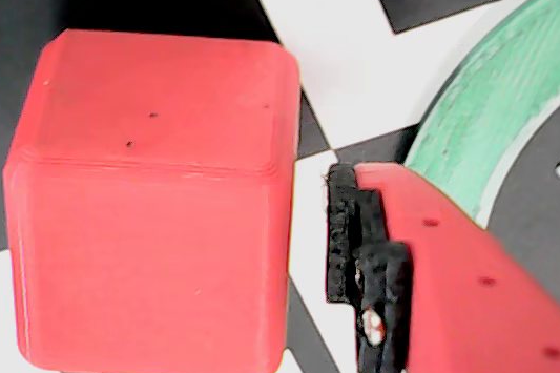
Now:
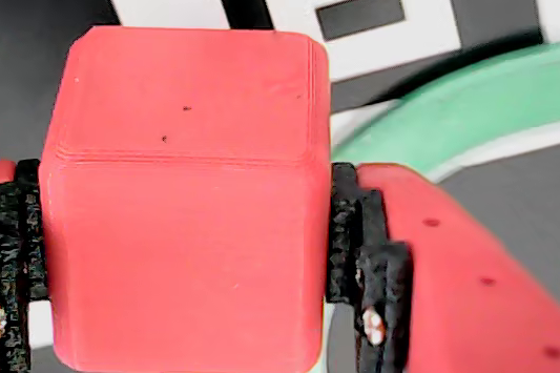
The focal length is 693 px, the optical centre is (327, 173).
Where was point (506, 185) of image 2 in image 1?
out of view
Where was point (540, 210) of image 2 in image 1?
out of view
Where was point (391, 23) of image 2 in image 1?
out of view
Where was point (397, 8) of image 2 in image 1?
out of view
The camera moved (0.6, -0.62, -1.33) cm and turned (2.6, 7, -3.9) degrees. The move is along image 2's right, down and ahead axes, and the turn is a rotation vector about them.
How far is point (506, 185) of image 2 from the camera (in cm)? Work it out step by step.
Match in image 1: out of view, so can't triangulate
Depth ~ 9.1 cm
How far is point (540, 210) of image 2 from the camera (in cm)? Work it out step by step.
Match in image 1: out of view, so can't triangulate
Depth ~ 9.3 cm
